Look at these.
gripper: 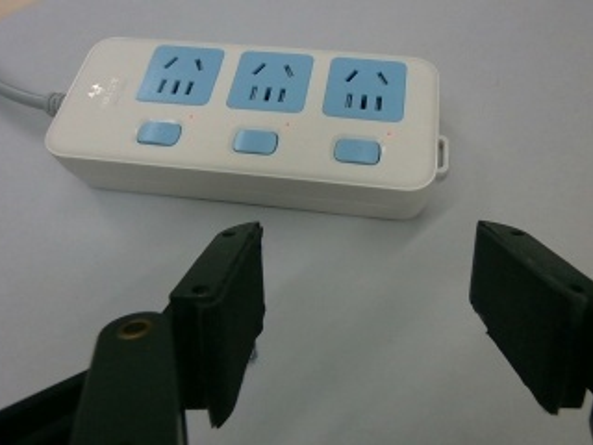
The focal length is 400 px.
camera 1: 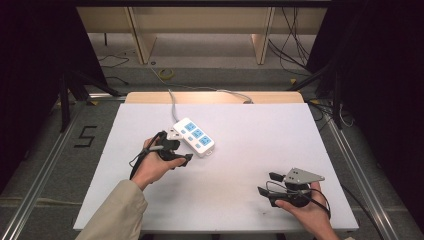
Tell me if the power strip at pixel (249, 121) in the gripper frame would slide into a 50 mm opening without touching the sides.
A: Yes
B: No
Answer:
B: No
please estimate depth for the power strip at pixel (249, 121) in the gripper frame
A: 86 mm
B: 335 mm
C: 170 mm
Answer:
C: 170 mm
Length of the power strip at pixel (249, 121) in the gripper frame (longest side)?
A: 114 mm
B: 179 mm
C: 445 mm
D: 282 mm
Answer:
B: 179 mm
